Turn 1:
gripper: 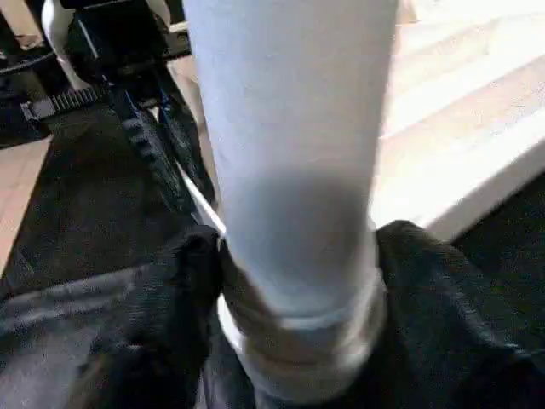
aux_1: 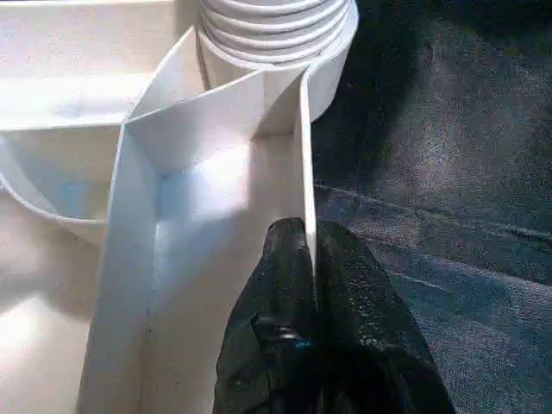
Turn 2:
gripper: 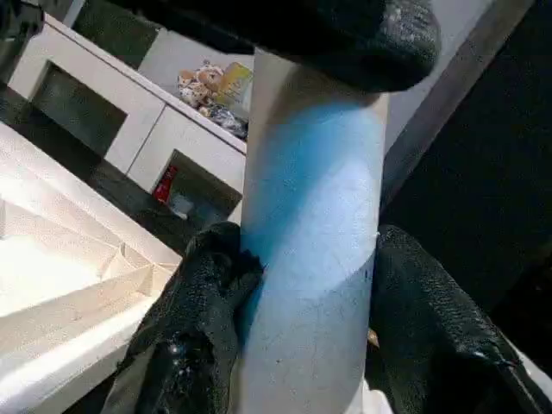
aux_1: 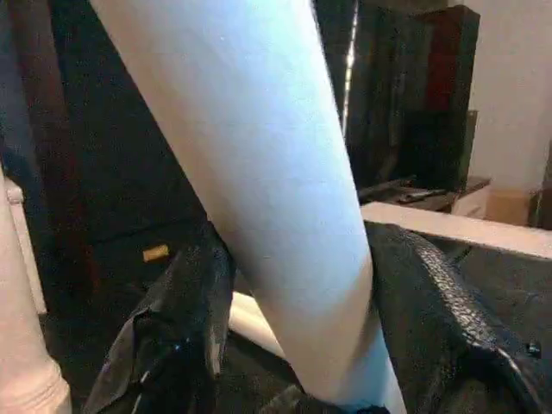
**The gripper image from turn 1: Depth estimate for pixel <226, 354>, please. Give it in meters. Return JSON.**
{"estimate_m": 0.148}

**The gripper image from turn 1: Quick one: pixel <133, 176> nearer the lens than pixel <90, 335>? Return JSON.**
{"estimate": false}

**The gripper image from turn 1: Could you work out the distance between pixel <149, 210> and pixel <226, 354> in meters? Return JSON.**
{"estimate_m": 0.117}

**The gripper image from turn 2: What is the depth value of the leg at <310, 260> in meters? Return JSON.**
{"estimate_m": 0.085}

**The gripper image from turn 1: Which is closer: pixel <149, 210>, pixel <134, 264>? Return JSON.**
{"estimate": "pixel <134, 264>"}

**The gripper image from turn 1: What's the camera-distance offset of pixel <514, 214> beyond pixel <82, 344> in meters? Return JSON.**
{"estimate_m": 0.044}

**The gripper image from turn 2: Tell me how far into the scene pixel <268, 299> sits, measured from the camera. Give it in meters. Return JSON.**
{"estimate_m": 0.085}

